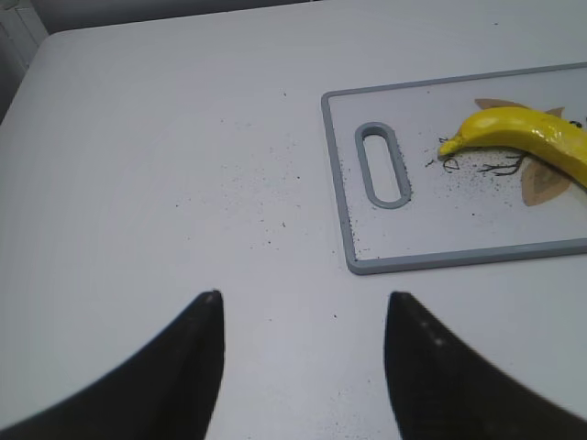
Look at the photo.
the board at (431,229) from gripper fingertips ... 0.284 metres
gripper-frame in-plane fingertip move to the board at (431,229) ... 0.110 metres right / 0.079 metres down
